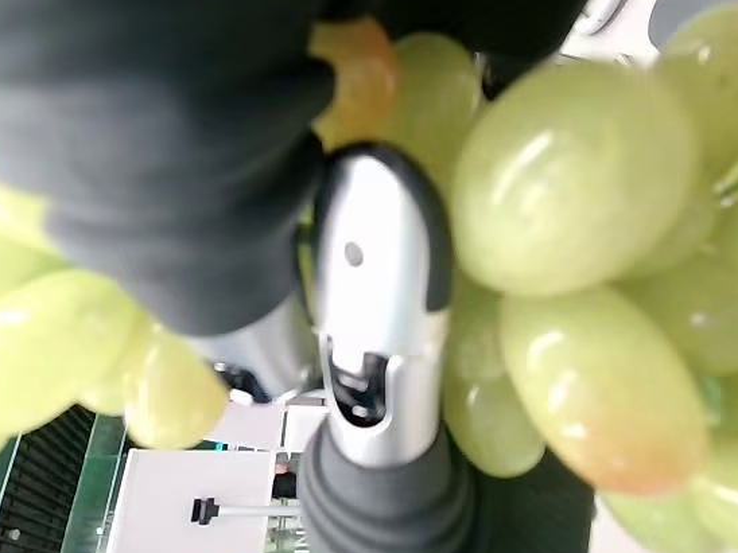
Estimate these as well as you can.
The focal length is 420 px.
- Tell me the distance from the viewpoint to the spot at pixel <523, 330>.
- 7.5 centimetres
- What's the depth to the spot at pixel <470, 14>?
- 7.7 centimetres
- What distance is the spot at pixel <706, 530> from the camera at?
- 8.0 centimetres
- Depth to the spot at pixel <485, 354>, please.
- 8.7 centimetres
